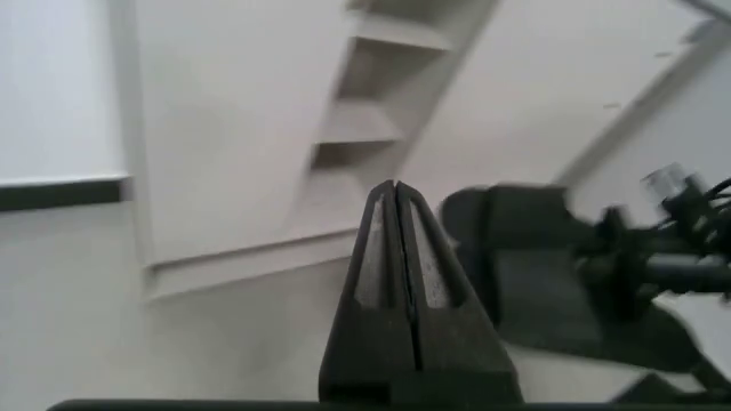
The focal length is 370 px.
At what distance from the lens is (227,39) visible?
0.330 metres

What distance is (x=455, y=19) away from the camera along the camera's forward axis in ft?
1.618

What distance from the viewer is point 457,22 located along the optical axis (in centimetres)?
49.5
